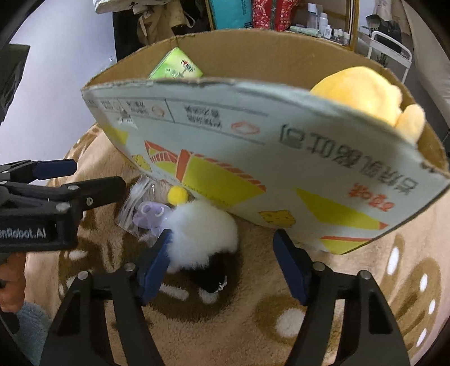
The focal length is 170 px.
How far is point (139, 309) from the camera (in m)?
0.047
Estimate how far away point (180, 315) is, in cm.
10.9
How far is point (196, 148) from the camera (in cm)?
8.2
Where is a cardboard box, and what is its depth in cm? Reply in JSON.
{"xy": [253, 158], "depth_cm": 6.8}
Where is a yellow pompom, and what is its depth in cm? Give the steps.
Pixel: (177, 195)
Edges: (166, 198), (187, 192)
Size in pixels = sqrt((187 - 166)**2 + (198 - 192)**2) = 22 px
Physical size ~ 1.7 cm
Distance from the camera = focal length * physical size / size in pixels = 170 * 1.7 / 22 = 13.1 cm
